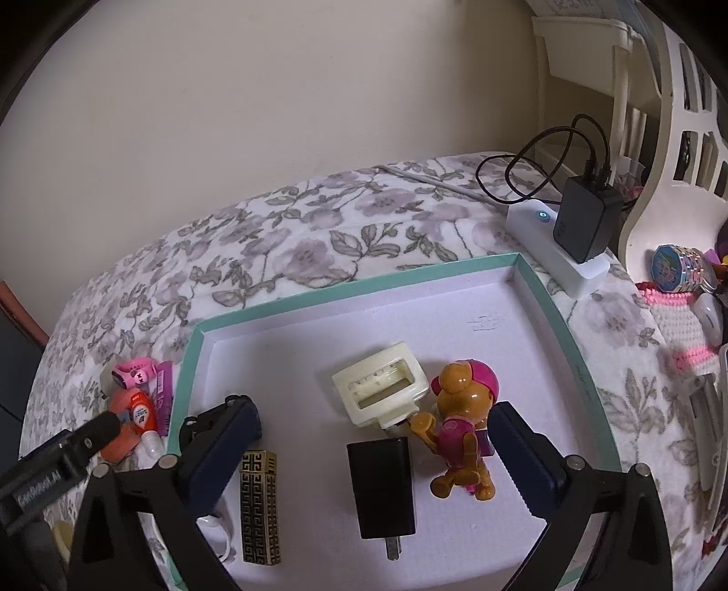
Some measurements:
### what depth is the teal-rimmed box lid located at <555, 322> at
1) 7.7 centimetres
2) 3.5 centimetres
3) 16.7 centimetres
3) 16.7 centimetres

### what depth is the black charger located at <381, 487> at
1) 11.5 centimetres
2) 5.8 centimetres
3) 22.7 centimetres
1) 11.5 centimetres

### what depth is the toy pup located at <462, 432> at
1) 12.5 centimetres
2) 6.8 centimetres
1) 12.5 centimetres

